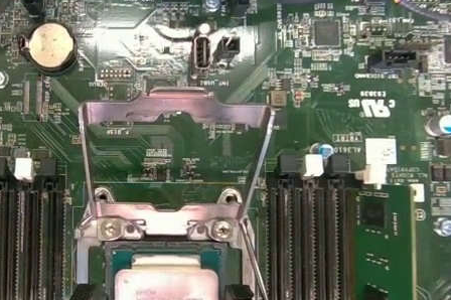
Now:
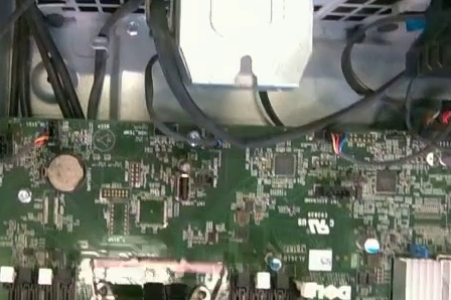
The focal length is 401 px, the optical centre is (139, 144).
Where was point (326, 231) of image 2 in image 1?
[386, 113]
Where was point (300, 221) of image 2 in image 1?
[351, 103]
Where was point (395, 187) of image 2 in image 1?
out of view
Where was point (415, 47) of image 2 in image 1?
out of view
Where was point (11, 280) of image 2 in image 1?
out of view
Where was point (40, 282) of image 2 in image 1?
[18, 177]
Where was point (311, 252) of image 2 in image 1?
[368, 141]
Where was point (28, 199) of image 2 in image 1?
[4, 84]
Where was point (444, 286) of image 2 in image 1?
out of view
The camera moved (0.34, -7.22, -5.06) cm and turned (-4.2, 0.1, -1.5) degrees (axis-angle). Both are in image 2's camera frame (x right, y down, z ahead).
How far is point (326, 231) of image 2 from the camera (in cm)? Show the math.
In image 1: (386, 113)
Lens distortion: small
Without the rotation = (386, 113) rotated by (4.2, -0.1, 1.5) degrees = (388, 90)
Disparity in y = 90 - 231 = -141 px
Pixels from centre = 90 - 144 = -54 px
Depth = (focal length * move down - pixels from centre * move ahead) / disparity = (401 * (-7.22) - (-54) * (-5.06)) / (-141) = (-2895.22 - 273.24) / (-141) = -3168.46 / (-141) = 22.5 cm
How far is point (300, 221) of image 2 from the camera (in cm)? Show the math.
In image 1: (351, 103)
Lens distortion: small
Without the rotation = (351, 103) rotated by (4.2, -0.1, 1.5) degrees = (354, 79)
Disparity in y = 79 - 221 = -142 px
Pixels from centre = 79 - 144 = -65 px
Depth = (focal length * move down - pixels from centre * move ahead) / disparity = (401 * (-7.22) - (-65) * (-5.06)) / (-142) = (-2895.22 - 328.9) / (-142) = -3224.12 / (-142) = 22.7 cm
